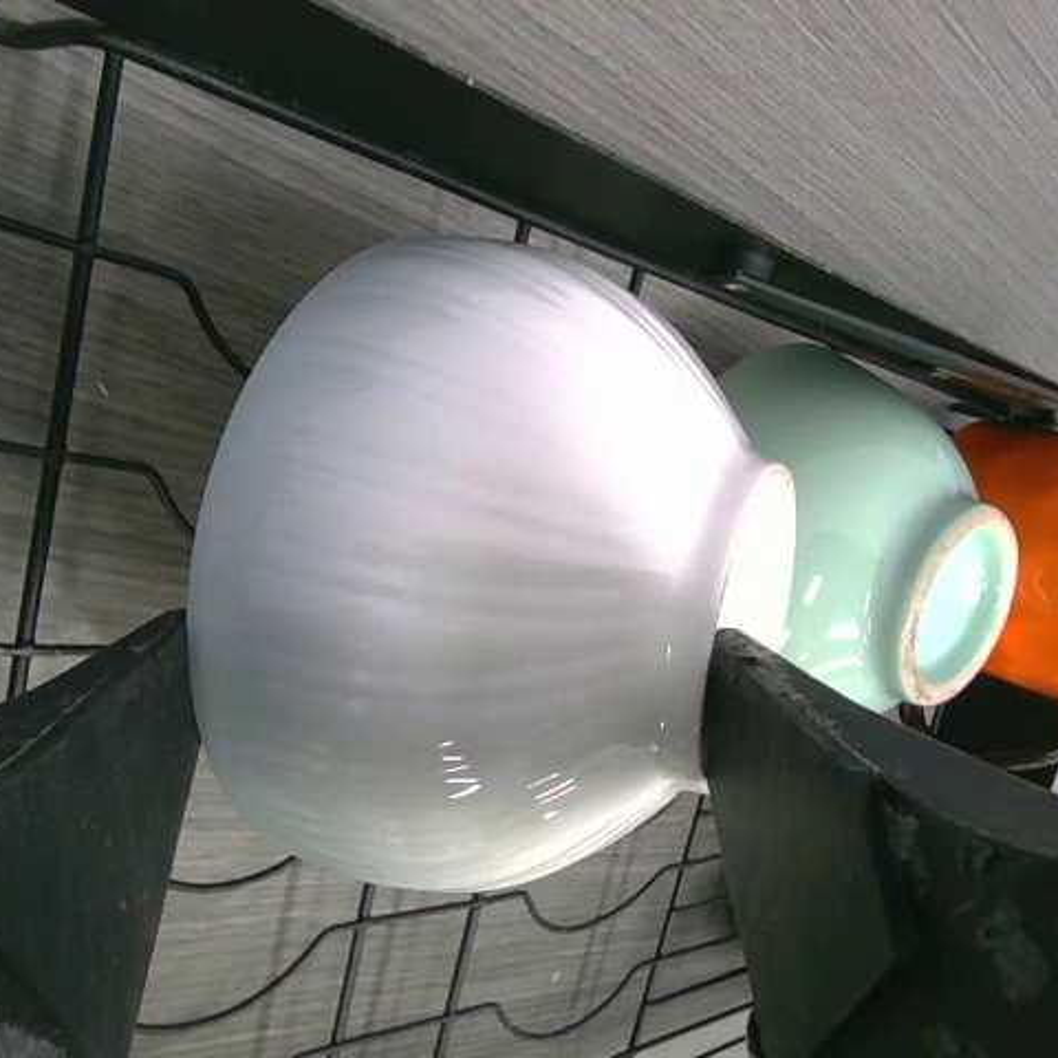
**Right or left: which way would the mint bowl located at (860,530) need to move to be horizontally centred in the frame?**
Left.

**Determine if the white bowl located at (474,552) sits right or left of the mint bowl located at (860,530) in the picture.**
Left.

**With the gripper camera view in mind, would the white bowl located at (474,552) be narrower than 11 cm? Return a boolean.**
True

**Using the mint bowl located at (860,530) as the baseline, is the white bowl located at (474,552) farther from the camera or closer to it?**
Closer.

